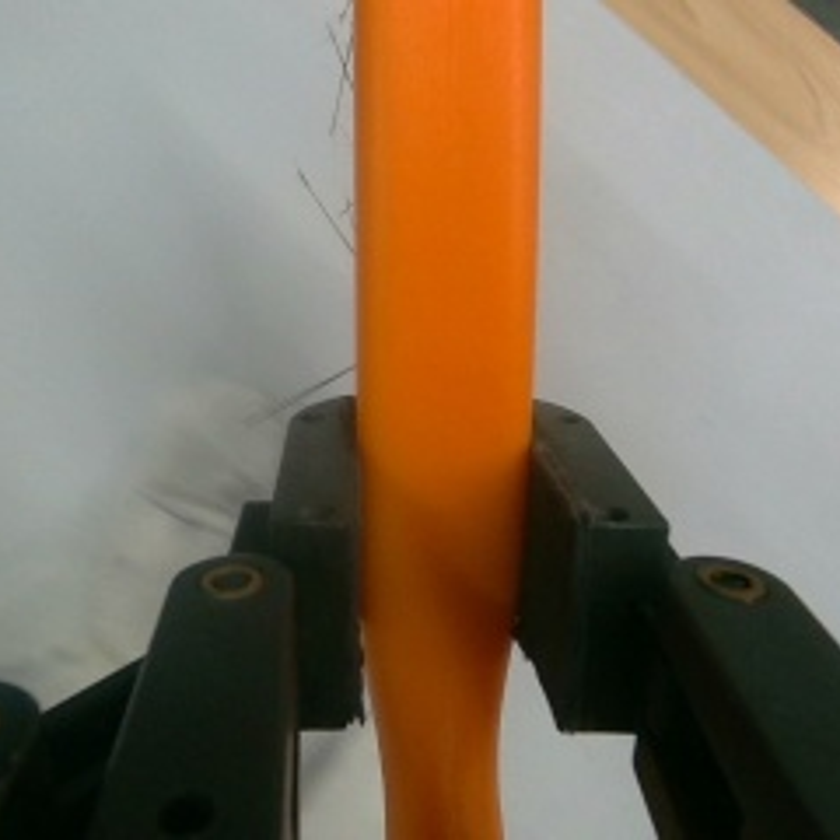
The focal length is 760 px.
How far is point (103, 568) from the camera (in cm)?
18.8
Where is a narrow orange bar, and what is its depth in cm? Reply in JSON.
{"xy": [446, 50], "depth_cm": 8.1}
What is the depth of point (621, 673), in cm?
7.8
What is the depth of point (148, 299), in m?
0.214
